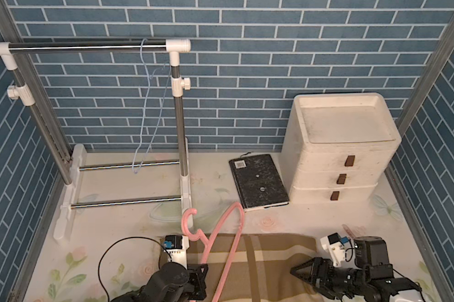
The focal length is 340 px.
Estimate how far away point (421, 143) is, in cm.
108.7
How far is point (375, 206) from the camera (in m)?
1.09
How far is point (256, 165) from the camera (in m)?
1.17
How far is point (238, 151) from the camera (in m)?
1.26
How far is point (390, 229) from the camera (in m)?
1.04
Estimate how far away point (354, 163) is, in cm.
94.6
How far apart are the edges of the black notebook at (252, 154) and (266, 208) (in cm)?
21.9
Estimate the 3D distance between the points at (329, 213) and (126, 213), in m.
0.64
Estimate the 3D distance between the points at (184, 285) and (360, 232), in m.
0.63
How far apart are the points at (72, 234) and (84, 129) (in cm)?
39.5
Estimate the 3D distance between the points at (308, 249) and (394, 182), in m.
0.50
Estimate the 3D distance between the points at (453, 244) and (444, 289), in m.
0.14
